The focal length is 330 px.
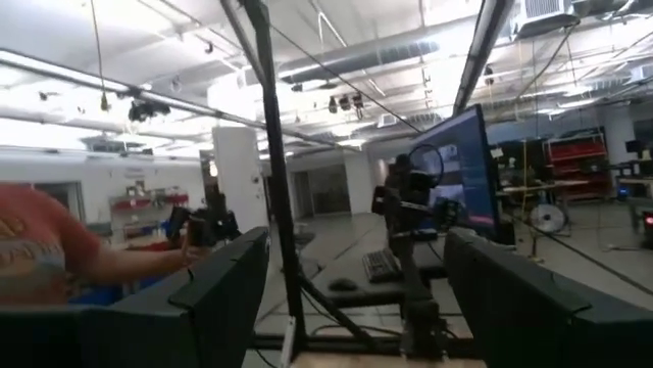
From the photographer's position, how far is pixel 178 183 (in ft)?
17.406

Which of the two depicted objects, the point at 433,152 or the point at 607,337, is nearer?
the point at 607,337

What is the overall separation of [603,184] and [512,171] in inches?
51.81

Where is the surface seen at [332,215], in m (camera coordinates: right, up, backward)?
(0.103, -0.513, -5.784)

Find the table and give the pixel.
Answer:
[383, 360]

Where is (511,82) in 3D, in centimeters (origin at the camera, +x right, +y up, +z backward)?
(280.0, 155.7, -496.9)

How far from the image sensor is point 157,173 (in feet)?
16.990

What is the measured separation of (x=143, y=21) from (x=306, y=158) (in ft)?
10.023

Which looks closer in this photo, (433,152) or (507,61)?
(433,152)

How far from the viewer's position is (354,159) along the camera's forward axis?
5.643 meters

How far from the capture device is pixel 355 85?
5.181 m

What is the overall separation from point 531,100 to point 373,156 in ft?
8.452

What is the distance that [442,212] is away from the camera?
70.7cm

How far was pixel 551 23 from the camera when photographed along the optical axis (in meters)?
3.271

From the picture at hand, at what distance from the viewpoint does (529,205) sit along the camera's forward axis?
5.316 metres

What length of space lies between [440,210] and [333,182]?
4.946 meters

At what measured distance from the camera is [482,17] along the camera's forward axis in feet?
8.636

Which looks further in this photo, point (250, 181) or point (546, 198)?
point (546, 198)
